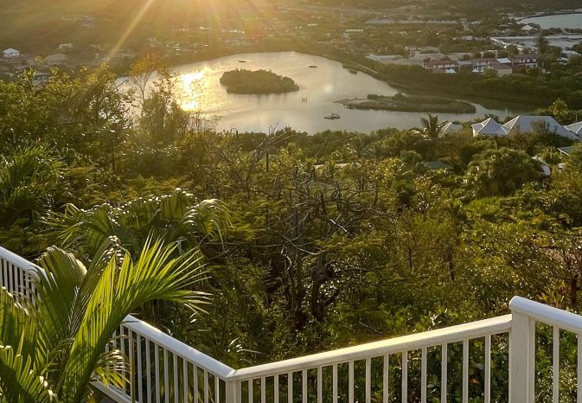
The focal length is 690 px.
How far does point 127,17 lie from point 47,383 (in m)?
26.9

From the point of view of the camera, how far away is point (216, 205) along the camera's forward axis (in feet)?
19.9

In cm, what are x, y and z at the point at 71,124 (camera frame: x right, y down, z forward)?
(-330, -121, 1105)

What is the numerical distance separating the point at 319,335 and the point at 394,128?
149ft

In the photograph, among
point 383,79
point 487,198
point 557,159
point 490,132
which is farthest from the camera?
point 383,79

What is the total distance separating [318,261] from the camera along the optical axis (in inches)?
248

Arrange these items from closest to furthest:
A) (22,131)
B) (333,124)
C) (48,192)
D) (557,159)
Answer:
(48,192), (22,131), (557,159), (333,124)

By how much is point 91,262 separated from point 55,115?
836 centimetres

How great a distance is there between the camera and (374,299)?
21.5ft

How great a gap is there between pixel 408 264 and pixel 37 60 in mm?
10150

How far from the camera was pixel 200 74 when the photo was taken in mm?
23484

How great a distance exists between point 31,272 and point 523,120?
3996cm

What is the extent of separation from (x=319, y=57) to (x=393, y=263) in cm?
7090

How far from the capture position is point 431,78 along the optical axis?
7240cm

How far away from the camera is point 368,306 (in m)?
6.39

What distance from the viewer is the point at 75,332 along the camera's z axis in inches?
111

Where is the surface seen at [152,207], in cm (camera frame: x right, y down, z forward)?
(-114, 3, 607)

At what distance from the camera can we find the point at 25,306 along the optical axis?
2982 millimetres

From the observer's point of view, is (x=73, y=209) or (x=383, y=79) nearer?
(x=73, y=209)

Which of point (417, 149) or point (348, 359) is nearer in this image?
point (348, 359)

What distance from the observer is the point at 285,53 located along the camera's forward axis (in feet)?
218

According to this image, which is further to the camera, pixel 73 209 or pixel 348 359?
pixel 73 209

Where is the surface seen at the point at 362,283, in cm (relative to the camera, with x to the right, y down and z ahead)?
(69, 77, 660)
